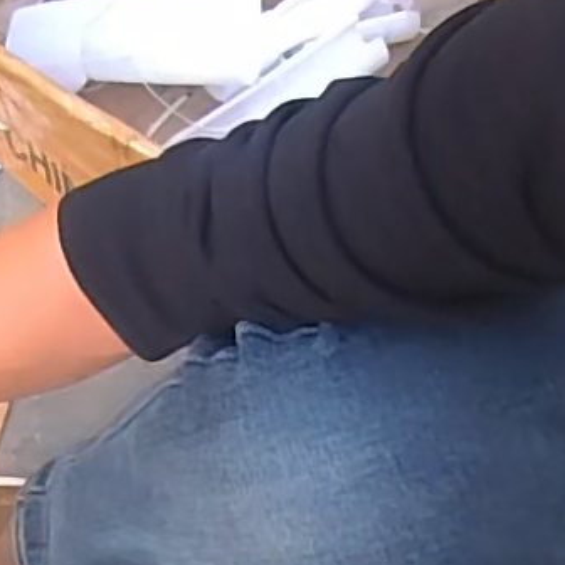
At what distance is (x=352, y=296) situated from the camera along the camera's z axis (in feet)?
1.198

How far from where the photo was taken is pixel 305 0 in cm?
90.3

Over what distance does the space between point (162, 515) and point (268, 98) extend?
1.758 ft

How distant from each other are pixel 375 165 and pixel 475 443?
10.8 cm

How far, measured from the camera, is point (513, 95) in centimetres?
28.5

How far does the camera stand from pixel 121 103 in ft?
2.952

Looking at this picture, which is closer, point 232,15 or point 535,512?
point 535,512

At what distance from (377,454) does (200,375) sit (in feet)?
0.256

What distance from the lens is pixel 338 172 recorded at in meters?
0.345

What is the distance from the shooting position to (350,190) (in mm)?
341

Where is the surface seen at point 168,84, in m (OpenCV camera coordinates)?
(-0.103, -0.180, 0.857)

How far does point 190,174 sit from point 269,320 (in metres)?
0.068

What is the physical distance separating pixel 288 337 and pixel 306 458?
0.173ft

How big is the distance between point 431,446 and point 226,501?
0.249ft

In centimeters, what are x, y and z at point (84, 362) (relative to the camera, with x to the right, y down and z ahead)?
(-9.6, 3.9, 46.5)

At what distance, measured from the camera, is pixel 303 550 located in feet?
1.159

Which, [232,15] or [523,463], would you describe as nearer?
[523,463]

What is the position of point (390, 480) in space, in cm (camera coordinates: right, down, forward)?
(3.6, 6.7, 35.2)

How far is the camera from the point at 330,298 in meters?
0.372

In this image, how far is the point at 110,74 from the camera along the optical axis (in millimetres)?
842

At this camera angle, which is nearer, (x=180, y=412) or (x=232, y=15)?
(x=180, y=412)
